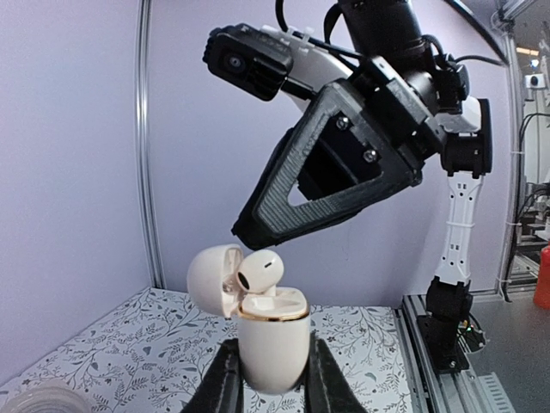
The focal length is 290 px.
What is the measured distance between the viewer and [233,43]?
15.4cm

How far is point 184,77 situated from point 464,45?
0.76m

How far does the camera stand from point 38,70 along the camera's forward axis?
1.429ft

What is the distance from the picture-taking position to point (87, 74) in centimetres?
57.6

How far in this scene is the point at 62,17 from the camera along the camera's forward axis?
458mm

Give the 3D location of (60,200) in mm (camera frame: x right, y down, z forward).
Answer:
(-468, -4, 532)

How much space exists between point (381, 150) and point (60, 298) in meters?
0.69

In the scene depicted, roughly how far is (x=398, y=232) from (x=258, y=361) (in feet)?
2.25

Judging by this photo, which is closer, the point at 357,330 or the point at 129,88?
the point at 357,330

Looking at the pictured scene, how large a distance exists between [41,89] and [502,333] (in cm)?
111.1

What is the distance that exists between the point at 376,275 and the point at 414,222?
6.61 inches

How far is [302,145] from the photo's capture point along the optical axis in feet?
0.42

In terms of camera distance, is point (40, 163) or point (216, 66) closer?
point (216, 66)

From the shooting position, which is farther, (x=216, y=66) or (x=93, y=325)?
(x=93, y=325)

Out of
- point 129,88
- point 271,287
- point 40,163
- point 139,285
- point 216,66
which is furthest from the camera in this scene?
point 139,285

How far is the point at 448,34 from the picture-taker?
1.839ft

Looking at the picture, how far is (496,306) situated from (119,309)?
3.205 feet

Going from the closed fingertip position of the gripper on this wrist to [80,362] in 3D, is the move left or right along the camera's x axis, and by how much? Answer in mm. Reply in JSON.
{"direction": "left", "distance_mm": 388}

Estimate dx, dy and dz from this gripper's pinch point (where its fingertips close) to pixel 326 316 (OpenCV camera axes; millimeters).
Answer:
(128, 215, 556)

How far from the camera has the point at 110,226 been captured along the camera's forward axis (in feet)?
2.28

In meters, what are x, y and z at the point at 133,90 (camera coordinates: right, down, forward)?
(-0.411, -0.331, 0.760)

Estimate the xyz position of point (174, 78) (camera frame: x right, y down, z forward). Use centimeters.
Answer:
(-28.1, -35.4, 75.6)

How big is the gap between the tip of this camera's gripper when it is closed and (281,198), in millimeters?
61

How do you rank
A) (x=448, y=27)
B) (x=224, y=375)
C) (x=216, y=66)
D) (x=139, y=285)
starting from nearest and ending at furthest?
1. (x=224, y=375)
2. (x=216, y=66)
3. (x=448, y=27)
4. (x=139, y=285)

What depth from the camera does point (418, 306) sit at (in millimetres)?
635

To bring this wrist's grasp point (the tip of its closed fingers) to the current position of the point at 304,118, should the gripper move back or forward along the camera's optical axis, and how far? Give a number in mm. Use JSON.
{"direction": "forward", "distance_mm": 40}

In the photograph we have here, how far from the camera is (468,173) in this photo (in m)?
0.41
